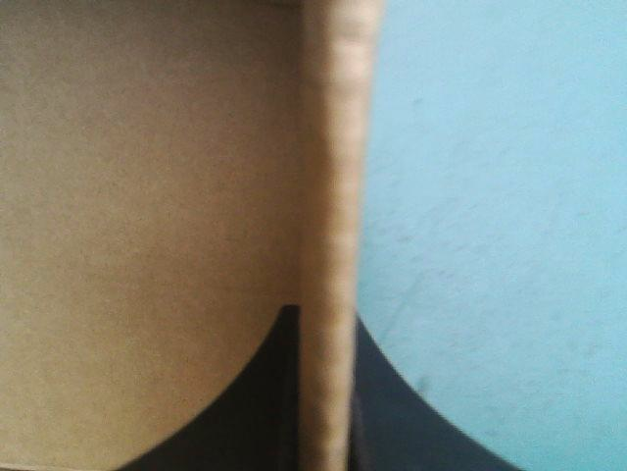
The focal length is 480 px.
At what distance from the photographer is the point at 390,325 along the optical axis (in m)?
0.21

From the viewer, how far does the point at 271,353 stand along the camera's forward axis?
9.3 cm

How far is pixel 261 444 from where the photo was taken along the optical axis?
6.5 centimetres

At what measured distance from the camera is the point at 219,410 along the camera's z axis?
0.07 metres

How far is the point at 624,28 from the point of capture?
208mm
